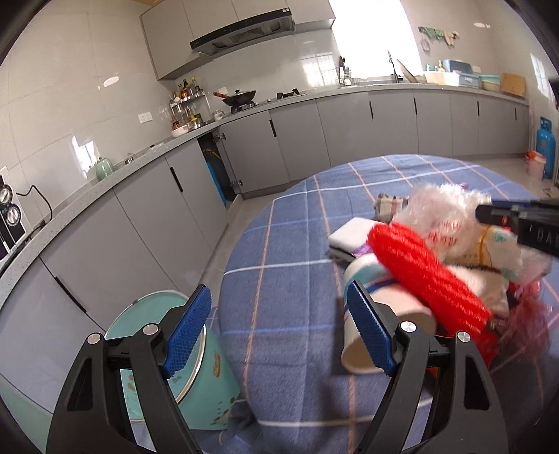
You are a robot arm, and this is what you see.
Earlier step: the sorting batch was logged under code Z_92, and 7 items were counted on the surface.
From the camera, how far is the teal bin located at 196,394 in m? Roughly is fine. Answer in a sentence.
The camera depth at the teal bin located at 196,394 is 0.18 m.
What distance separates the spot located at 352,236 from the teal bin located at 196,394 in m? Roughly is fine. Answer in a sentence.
The teal bin located at 196,394 lies at a distance from the spot located at 352,236 of about 0.26 m.
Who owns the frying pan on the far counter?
The photo can't show who owns the pan.
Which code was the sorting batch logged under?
Z_92
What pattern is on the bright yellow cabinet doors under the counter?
The cabinet doors are plain grey, not yellow, and have no pattern.
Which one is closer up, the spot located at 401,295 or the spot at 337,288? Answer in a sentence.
In the comparison between the spot located at 401,295 and the spot at 337,288, the closer to the camera is the spot located at 401,295.
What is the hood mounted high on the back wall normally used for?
Drawing away cooking smoke and steam
